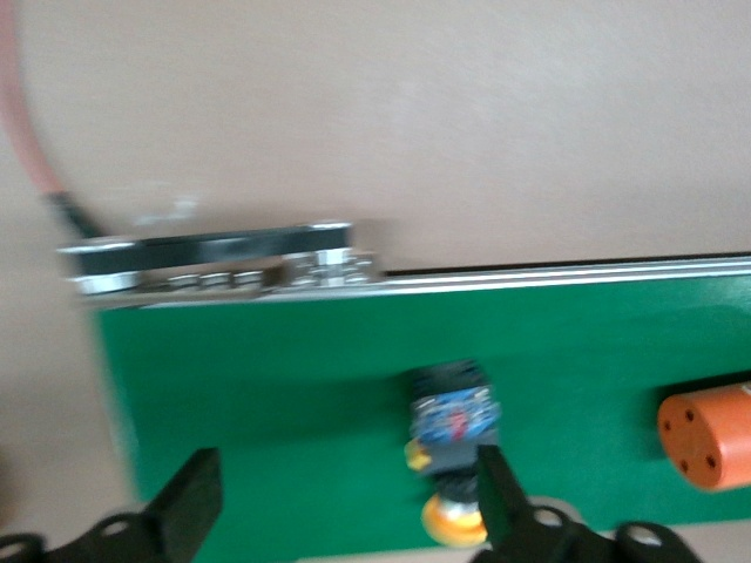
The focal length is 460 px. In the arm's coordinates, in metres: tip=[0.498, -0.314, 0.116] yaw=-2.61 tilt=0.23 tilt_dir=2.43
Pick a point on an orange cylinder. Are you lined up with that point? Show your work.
Orange cylinder: pixel (705, 425)
Spot straight below the gripper: (348, 382)
Offset right in the picture ≈ 0.164 m
Offset up in the picture ≈ -0.019 m
Picture right, in the arm's axes = (cos(yaw), sin(yaw)) = (cos(-2.61), sin(-2.61)) = (-0.862, -0.507)
Picture up, in the arm's axes = (-sin(yaw), cos(yaw)) = (0.507, -0.862)
Move = offset right · picture right + offset up · picture up = 0.164 · (-0.862, -0.507) + (-0.019) · (0.507, -0.862) = (-0.151, -0.067) m
Goal = tip + move = (0.498, -0.314) + (-0.151, -0.067) = (0.347, -0.381) m
Distance to move = √((-0.151)² + (-0.067)²) = 0.165 m
Lined up (within 0.02 m)? 0.165 ≥ 0.02, so no
